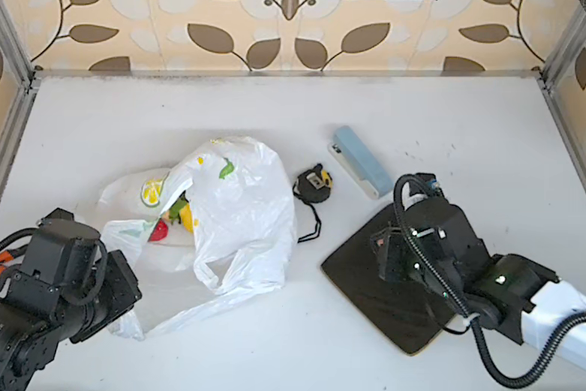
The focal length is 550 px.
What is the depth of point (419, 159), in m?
1.085
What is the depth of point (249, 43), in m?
1.208
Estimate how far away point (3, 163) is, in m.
1.129
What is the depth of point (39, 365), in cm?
48.9
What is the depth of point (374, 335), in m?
0.860
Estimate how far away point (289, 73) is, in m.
1.261
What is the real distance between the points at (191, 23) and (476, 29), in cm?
60.5
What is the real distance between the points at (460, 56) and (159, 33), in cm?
66.8
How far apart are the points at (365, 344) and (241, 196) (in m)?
0.301
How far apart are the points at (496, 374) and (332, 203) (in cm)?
50.7
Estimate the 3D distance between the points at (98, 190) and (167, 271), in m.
0.181
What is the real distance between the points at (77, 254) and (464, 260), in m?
0.416
